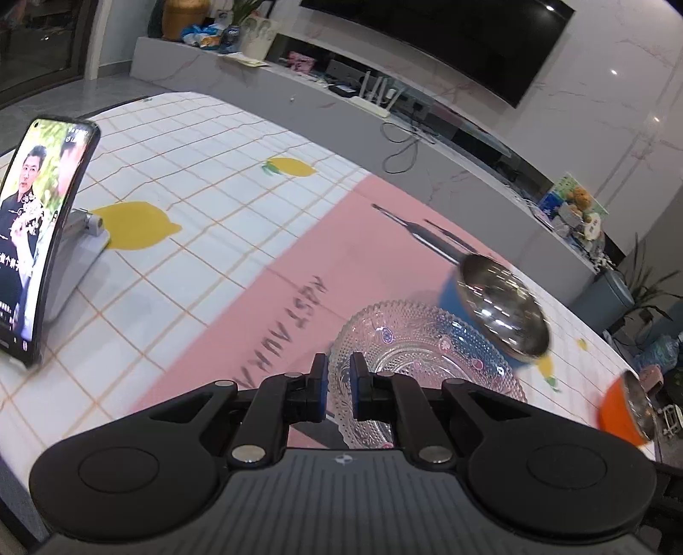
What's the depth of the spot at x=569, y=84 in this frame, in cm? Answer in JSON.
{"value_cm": 102.9}
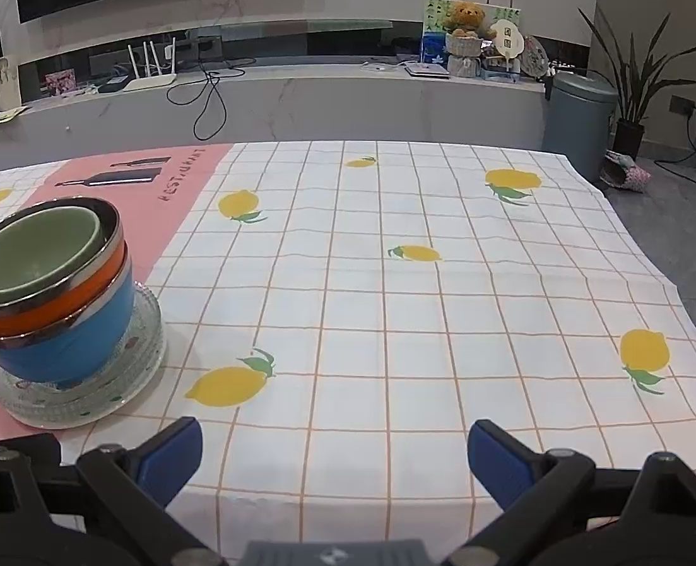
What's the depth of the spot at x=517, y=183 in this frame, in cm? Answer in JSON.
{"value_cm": 50.3}
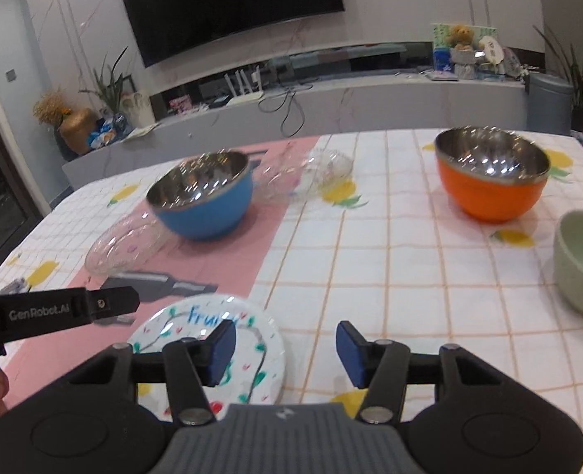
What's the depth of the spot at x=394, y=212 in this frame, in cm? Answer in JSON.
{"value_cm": 31.2}
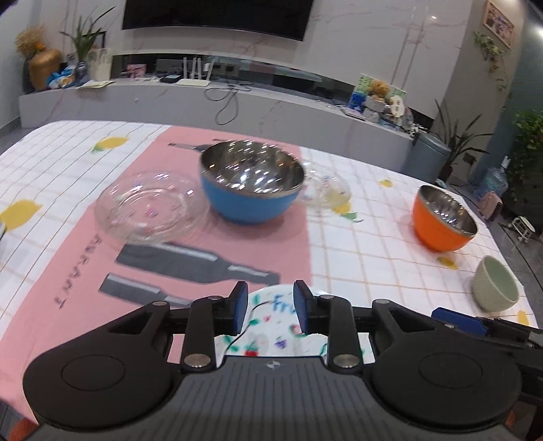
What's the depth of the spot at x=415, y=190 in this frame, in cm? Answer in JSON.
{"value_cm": 52.3}
